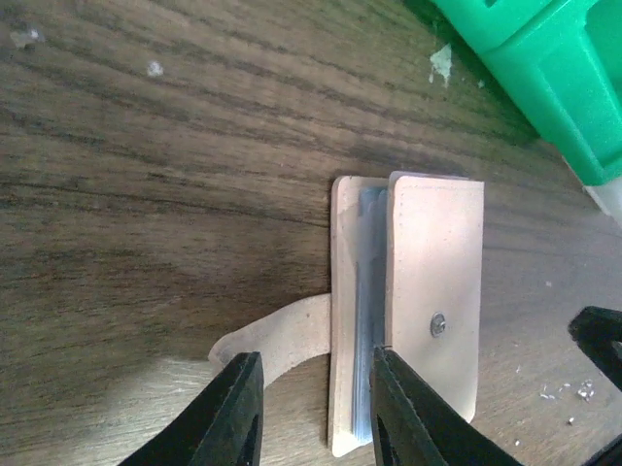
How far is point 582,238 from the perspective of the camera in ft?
0.913

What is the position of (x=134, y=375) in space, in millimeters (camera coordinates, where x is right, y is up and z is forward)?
(-48, -37, 100)

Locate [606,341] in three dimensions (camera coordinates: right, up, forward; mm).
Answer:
(112, -40, 144)

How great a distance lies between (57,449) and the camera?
9.1 cm

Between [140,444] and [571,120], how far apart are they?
20.2cm

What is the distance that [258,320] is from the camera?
0.121 metres

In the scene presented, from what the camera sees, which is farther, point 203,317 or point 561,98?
point 561,98

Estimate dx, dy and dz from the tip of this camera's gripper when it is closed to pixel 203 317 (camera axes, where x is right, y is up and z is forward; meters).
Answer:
(-0.033, 0.011, 0.015)

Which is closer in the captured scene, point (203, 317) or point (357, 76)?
point (203, 317)

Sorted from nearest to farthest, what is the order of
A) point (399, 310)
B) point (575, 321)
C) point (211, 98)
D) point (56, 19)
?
point (56, 19) → point (211, 98) → point (399, 310) → point (575, 321)

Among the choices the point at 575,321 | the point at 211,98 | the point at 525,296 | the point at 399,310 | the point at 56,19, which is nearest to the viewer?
the point at 56,19

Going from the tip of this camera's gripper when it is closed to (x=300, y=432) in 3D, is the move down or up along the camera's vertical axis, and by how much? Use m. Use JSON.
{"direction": "down", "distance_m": 0.036}

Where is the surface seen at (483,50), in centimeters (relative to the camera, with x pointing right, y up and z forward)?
(6.1, 6.7, 13.6)

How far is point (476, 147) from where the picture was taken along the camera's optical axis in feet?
0.607

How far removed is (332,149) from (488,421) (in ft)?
0.613

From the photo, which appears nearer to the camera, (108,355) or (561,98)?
(108,355)

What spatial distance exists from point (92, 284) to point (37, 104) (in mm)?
43

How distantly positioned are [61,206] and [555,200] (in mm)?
266

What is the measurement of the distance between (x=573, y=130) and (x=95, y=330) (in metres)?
0.199

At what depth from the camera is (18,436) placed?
0.087 m

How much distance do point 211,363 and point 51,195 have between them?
62 mm

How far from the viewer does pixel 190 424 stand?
0.192 ft

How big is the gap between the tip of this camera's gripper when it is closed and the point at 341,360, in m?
0.044

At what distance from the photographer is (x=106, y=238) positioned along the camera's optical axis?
0.094 metres

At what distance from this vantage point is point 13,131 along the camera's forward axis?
0.266 ft

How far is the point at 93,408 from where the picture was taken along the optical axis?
9.5 cm

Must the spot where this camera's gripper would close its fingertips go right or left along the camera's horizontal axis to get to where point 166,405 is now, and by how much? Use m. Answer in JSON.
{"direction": "left", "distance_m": 0.042}
